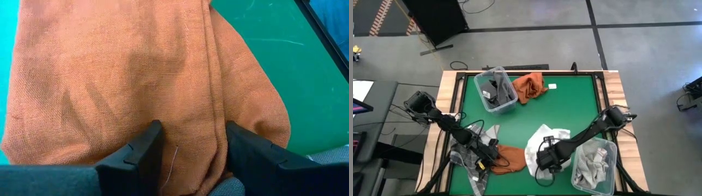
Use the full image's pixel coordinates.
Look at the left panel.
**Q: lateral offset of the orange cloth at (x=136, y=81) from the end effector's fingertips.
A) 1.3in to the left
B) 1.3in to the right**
A

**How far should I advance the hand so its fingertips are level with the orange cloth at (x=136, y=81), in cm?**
0.6cm.

